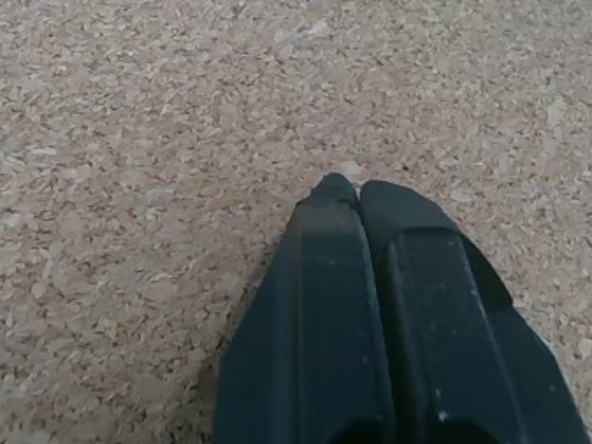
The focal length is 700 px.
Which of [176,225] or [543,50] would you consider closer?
[176,225]

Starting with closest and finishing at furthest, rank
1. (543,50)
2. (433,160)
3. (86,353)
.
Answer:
1. (86,353)
2. (433,160)
3. (543,50)

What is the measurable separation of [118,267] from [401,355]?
4.7 centimetres

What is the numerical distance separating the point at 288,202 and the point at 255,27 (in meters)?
0.042

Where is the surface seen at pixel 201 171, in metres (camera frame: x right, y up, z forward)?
(-0.015, 0.008, 0.109)

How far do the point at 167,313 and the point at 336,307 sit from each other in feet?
0.104

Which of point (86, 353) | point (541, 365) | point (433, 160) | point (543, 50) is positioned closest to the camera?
point (541, 365)

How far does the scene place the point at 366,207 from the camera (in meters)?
0.095

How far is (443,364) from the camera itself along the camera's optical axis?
0.064 meters

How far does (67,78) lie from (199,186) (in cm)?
3.2

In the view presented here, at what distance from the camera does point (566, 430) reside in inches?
2.45

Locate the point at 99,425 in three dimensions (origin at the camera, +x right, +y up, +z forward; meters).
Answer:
(-0.023, -0.024, 0.085)

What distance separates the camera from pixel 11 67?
0.377 feet

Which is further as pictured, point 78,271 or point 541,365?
point 78,271

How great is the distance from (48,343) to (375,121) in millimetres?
64

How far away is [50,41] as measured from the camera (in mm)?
120

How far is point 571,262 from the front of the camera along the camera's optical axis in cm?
11.0

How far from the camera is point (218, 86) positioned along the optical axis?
120mm

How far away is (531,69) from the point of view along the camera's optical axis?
136 millimetres

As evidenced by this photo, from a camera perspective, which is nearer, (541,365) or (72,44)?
(541,365)

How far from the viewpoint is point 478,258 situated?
8.3 centimetres

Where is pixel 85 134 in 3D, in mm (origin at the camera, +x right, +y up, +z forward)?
(-33, 14, 109)
